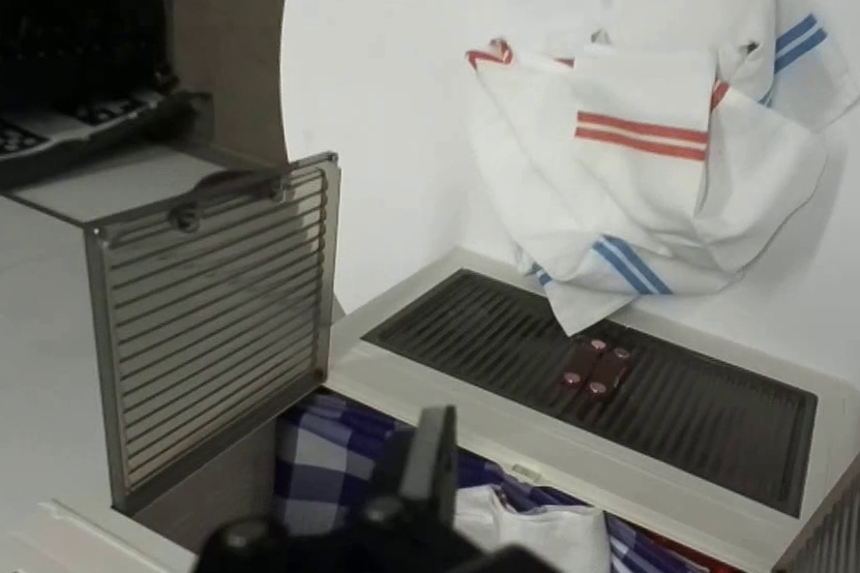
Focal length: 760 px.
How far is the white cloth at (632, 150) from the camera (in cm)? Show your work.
Physical size ≈ 33.5 cm
Edge pixels: (500, 217), (836, 50)
Apparent size = sqrt((836 - 500)^2 + (217 - 50)^2) = 375 px
Depth = focal length * physical size / apparent size = 760 * 33.5 / 375 = 67.9 cm
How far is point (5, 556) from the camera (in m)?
0.421
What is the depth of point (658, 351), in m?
0.746
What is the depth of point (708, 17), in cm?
63.4
